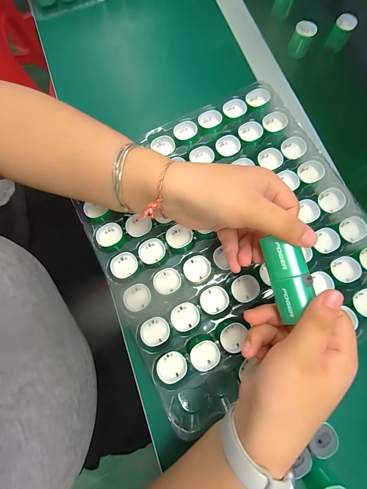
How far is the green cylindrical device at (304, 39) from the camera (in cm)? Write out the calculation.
Edges: (310, 21), (291, 57)
True size ≈ 6.3 cm
Apparent size = √((310 - 291)² + (57 - 21)²) = 41 px
Focal length ≈ 250 px
Depth = focal length · true size / apparent size = 250 · 6.3 / 41 = 38.4 cm
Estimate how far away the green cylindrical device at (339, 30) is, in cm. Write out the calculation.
Edges: (352, 13), (330, 49)
True size ≈ 6.4 cm
Apparent size = √((352 - 330)² + (49 - 13)²) = 42 px
Depth = focal length · true size / apparent size = 250 · 6.4 / 42 = 38.1 cm
